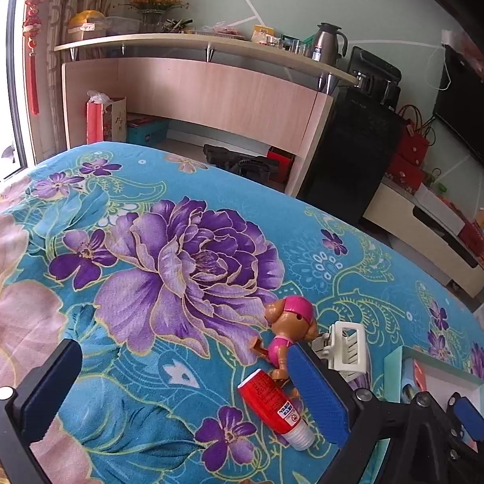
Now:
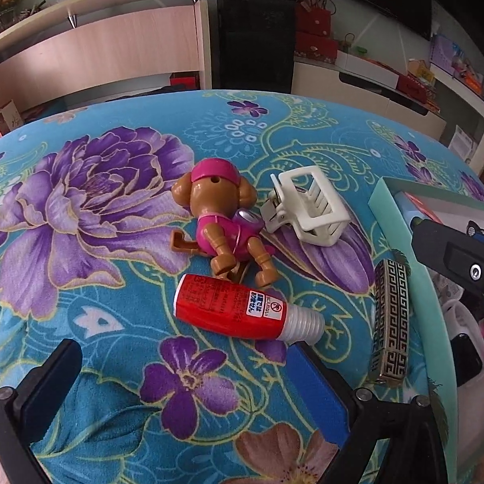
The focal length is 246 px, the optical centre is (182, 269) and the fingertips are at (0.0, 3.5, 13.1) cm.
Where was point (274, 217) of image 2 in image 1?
[320, 351]
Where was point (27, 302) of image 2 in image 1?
[125, 332]
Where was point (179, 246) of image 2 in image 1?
[255, 348]
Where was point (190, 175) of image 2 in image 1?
[284, 304]
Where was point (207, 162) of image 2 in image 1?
[297, 299]
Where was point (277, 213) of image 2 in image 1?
[323, 350]
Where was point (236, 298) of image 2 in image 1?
[278, 400]
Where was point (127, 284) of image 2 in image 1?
[211, 357]
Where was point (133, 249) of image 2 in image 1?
[222, 334]
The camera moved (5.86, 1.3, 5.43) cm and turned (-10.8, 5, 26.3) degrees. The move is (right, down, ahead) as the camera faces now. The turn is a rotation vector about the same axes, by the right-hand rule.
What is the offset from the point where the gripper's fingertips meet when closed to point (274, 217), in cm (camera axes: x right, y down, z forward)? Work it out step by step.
Same point in image 1: (320, 351)
Lens distortion: too large to triangulate
Depth by eye ≈ 14.6 cm
Right of the camera ≈ 5.9 cm
Down from the camera ≈ -3.2 cm
From the fingertips = (right, down, depth) − fingertips = (5.9, -3.2, 14.6) − (0.0, 3.5, 13.1) = (5.9, -6.7, 1.5) cm
Is that point where the fingertips would close? no
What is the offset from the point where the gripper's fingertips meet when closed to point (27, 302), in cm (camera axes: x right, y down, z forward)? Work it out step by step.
Same point in image 1: (125, 332)
Lens distortion: too large to triangulate
Depth by eye ≈ 13.6 cm
Right of the camera ≈ -10.1 cm
Down from the camera ≈ 2.2 cm
From the fingertips = (right, down, depth) − fingertips = (-10.1, 2.2, 13.6) − (0.0, 3.5, 13.1) = (-10.1, -1.3, 0.5) cm
Is that point where the fingertips would close? no
